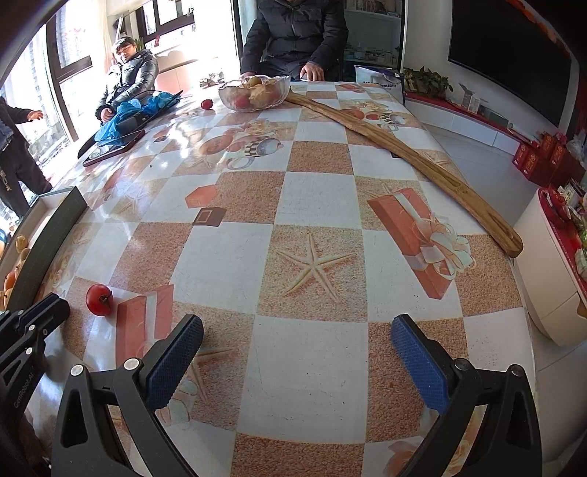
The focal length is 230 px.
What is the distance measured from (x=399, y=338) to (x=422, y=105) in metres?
1.93

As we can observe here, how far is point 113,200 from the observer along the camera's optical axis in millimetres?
196

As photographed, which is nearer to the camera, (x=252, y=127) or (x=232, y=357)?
(x=232, y=357)

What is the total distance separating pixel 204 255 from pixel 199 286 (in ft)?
0.08

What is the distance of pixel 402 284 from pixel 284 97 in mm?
334

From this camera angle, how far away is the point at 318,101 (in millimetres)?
335

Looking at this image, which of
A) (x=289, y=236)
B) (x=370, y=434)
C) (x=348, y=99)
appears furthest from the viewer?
(x=348, y=99)

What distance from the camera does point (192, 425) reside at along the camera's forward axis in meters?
0.08

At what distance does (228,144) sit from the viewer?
0.786ft

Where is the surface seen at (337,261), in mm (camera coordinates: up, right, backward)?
(-6, 26, -138)

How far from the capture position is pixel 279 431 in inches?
3.22

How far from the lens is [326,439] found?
0.257ft

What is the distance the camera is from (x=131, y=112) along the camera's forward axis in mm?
331

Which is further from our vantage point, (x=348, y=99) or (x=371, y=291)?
(x=348, y=99)

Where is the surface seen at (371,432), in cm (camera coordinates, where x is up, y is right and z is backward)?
(-8.6, 3.6, -7.8)

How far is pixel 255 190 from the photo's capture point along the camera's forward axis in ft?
0.60
